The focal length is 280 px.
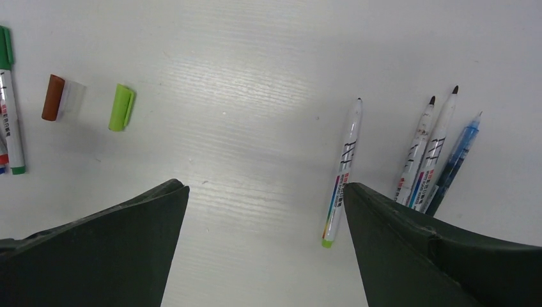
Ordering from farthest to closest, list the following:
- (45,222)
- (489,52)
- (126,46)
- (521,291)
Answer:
(45,222) → (126,46) → (489,52) → (521,291)

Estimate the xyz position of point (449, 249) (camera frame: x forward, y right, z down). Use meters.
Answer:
(0.063, 0.042, 0.023)

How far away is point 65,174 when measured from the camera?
26.8cm

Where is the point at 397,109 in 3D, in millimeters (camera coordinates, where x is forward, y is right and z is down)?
(224, 105, -35)

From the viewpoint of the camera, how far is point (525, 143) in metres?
0.22

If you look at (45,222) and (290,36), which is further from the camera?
(45,222)

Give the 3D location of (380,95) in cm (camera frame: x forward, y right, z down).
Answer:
(22.4, 9.1, -4.6)

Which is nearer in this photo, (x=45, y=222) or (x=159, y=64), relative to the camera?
(x=159, y=64)

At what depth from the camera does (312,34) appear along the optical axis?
0.734 feet

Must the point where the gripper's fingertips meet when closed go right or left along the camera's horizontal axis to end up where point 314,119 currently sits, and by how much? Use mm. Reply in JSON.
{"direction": "right", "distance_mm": 41}

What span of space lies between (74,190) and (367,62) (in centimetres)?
29.7

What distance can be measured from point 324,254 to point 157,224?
18.0cm

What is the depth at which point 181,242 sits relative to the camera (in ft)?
0.87

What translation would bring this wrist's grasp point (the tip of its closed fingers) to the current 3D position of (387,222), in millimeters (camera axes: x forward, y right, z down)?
(-53, 44, 6)

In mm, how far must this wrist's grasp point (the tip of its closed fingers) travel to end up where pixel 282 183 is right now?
97

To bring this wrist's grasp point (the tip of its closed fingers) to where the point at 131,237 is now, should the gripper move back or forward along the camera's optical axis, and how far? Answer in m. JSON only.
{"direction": "back", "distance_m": 0.059}

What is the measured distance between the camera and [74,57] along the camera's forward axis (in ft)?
0.82

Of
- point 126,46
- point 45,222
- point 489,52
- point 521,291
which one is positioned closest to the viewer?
point 521,291

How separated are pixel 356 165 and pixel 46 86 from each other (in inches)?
11.57

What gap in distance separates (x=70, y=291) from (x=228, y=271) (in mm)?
216

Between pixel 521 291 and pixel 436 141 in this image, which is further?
pixel 436 141

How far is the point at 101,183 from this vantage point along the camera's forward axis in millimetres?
265

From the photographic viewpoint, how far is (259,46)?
230 mm

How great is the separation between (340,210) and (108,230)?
0.20 metres

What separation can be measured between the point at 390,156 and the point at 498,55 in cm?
11.0

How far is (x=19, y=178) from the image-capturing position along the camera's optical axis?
0.28 m

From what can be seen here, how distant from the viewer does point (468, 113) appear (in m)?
0.22
